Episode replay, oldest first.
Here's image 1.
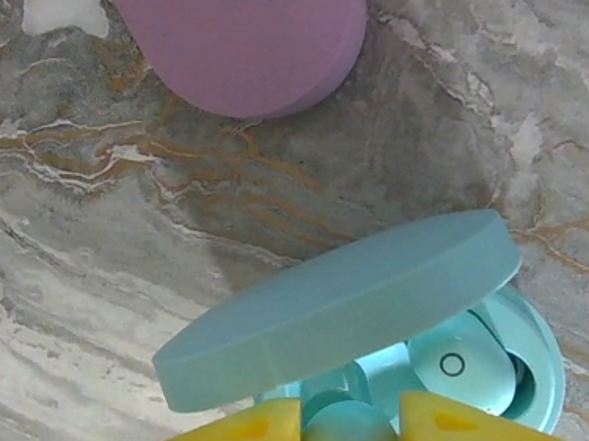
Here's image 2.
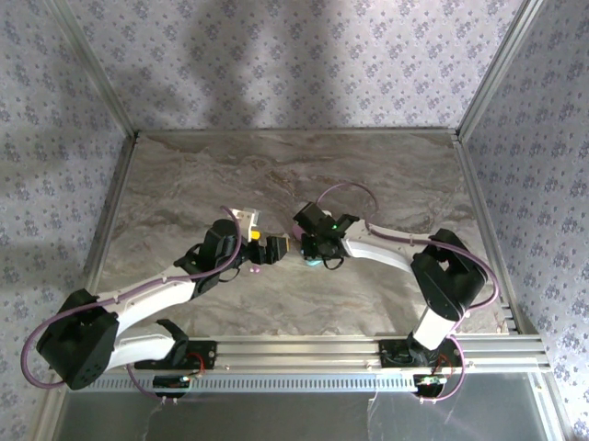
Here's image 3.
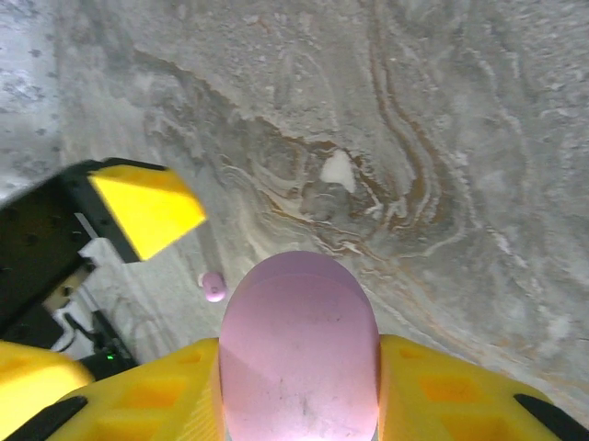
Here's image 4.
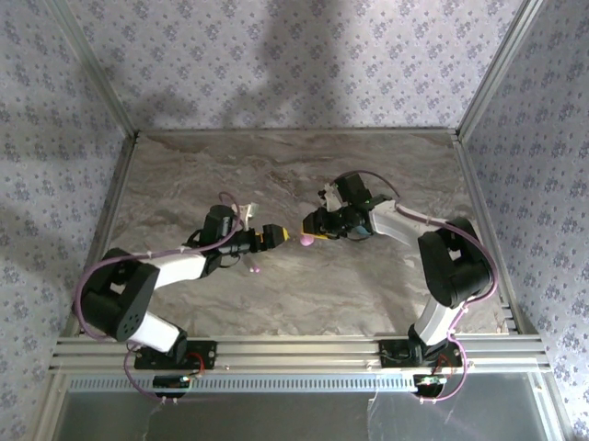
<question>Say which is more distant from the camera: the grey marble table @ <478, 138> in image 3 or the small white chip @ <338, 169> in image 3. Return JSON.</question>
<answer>{"estimate": "small white chip"}</answer>
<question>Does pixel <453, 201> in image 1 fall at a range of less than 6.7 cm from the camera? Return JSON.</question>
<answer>{"estimate": false}</answer>
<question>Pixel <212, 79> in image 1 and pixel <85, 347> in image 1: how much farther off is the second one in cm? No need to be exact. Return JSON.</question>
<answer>{"estimate_cm": 4}</answer>
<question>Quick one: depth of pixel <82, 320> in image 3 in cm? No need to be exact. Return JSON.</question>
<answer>{"estimate_cm": 56}</answer>
